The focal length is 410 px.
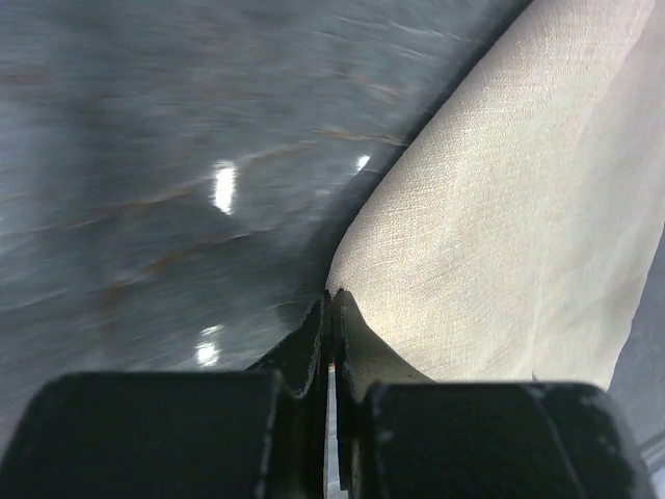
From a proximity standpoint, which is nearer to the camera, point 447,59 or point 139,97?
point 139,97

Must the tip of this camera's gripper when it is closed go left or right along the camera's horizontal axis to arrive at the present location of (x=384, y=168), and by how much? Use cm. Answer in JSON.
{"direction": "right", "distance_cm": 2.0}

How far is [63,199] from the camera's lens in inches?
4.12

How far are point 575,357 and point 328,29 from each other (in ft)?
0.977

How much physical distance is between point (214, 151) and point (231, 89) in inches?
0.72

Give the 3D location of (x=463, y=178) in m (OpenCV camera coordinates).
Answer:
(0.054, -0.031, 0.175)

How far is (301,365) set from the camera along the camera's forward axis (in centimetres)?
8.3

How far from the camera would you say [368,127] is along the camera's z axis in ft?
0.481

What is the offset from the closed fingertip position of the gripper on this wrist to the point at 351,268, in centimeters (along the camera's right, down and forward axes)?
(0.7, -1.2, 1.0)

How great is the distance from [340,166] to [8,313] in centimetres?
10.7

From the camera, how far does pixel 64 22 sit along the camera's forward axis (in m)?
0.094

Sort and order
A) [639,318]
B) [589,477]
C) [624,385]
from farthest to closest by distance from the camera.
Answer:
[624,385] → [639,318] → [589,477]

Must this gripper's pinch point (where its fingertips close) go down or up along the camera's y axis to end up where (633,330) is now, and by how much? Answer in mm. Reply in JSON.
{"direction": "down", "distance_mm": 53}

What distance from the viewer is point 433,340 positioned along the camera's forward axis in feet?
0.665

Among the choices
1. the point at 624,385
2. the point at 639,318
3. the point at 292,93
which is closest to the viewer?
the point at 292,93

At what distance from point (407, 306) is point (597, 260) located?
173 mm

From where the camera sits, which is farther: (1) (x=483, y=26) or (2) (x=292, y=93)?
(1) (x=483, y=26)

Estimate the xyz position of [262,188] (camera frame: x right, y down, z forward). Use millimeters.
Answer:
(-25, -20, 133)

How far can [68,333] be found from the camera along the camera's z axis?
0.380ft

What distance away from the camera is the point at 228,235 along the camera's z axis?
0.132 m

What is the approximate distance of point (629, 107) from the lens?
226 mm

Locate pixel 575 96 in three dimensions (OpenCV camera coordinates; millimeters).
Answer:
(115, -75, 196)

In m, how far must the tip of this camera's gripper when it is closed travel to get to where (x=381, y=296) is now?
0.032

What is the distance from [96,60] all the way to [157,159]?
27mm

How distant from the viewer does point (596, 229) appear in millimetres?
259

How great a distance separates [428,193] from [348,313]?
7.2cm

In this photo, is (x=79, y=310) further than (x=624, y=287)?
No
